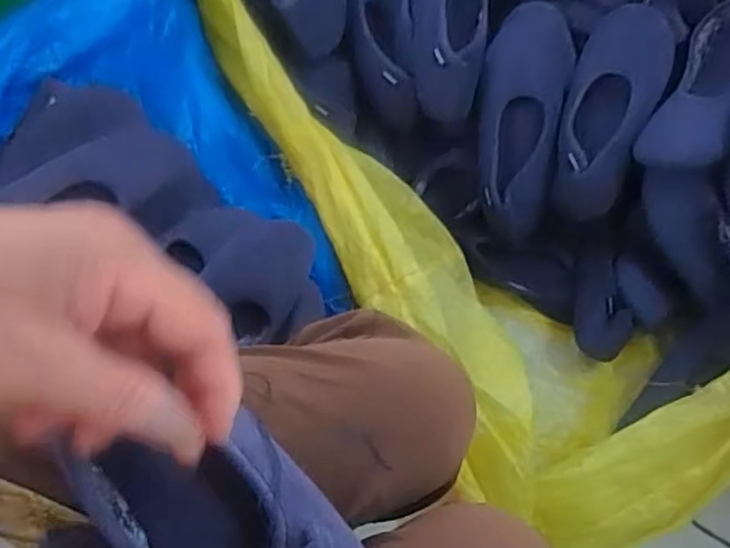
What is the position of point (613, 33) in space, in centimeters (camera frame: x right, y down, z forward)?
(30.5, -29.3, 85.9)

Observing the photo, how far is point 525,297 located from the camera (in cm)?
91.6

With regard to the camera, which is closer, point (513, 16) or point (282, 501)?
point (282, 501)

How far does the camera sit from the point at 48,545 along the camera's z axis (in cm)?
30.7

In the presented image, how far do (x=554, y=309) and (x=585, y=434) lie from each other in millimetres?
175

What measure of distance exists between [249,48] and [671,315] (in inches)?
24.22

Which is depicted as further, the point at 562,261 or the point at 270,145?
the point at 562,261

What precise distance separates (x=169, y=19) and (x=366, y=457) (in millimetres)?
720

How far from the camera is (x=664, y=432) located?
0.728 m

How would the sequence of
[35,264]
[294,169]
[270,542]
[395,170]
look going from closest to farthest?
[35,264] < [270,542] < [294,169] < [395,170]

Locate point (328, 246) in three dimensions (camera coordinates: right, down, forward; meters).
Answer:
(-0.042, -0.030, 0.756)

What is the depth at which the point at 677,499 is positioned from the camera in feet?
2.342

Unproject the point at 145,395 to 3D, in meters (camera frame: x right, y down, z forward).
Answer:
(-0.075, 0.042, 0.221)

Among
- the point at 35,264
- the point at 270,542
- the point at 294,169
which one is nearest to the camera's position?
the point at 35,264

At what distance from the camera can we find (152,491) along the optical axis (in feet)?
1.032

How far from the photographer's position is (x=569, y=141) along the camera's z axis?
858mm

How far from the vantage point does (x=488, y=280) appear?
92.1cm

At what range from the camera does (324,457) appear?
0.355 meters

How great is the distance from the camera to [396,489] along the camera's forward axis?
0.366 meters

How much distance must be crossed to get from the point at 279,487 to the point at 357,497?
0.209 ft

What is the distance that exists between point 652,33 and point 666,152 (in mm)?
144

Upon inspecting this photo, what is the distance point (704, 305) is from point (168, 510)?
73.8cm

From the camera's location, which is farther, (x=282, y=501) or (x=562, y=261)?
(x=562, y=261)
